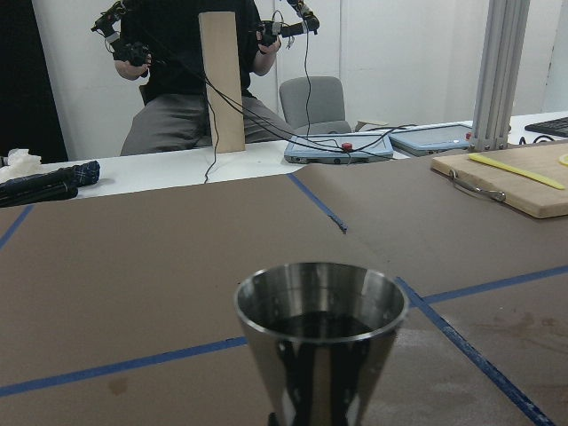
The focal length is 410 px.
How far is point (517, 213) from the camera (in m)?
0.521
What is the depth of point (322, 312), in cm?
14.7
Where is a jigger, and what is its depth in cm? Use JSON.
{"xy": [320, 323], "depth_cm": 14.9}
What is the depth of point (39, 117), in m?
2.090
